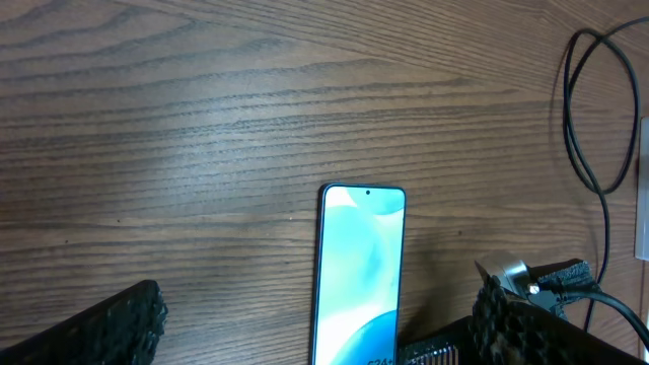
How far apart sideways are the gripper tips and the phone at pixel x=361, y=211, and in what direction in centimeters? No need to be exact. Don't use digits.

Three centimetres right.

Determine the axial distance between the fingertips and the phone. Give it in centimeters. No need to be exact. Don't use digits.

Fifteen centimetres.

